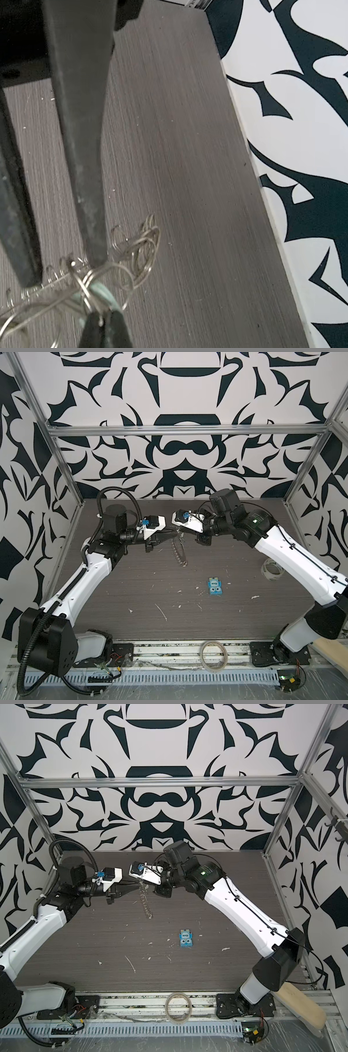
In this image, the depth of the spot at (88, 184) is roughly 8.3 cm.
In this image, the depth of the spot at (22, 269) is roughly 7.9 cm.
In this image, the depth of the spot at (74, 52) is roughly 7.5 cm.
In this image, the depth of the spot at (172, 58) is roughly 61.7 cm.
